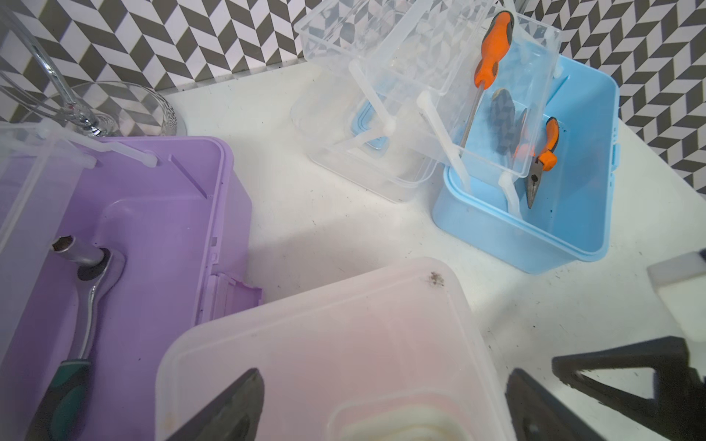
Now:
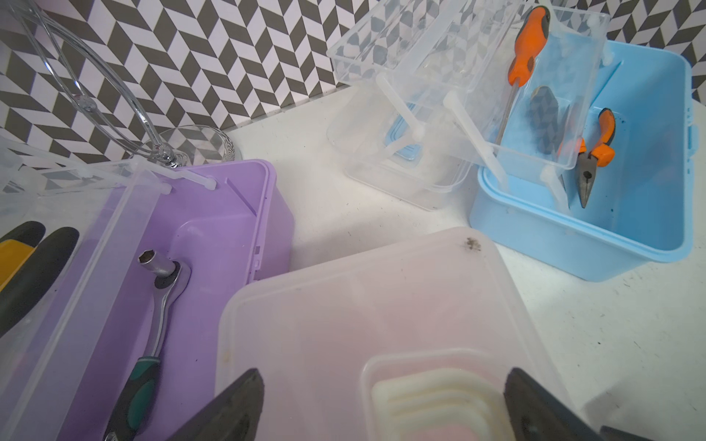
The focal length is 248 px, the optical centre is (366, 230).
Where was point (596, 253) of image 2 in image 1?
[538, 251]
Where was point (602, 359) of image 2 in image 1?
[534, 341]
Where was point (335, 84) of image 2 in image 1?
[297, 54]
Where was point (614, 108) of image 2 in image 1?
[559, 117]
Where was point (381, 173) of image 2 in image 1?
[348, 161]
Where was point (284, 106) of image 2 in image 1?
[236, 71]
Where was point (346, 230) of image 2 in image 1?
[310, 218]
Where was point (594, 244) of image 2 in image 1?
[536, 244]
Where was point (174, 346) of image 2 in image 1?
[107, 347]
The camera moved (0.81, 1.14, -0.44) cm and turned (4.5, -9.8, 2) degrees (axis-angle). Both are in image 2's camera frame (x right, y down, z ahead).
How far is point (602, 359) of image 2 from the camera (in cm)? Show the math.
Match in image 1: (534, 341)
Lens distortion: small, but non-square pixels can throw off triangulation
Depth by eye: about 21.1 cm
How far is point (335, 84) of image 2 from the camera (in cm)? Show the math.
Match in image 1: (297, 54)
Lens distortion: small, but non-square pixels can throw off triangulation
Depth by eye: about 42.6 cm
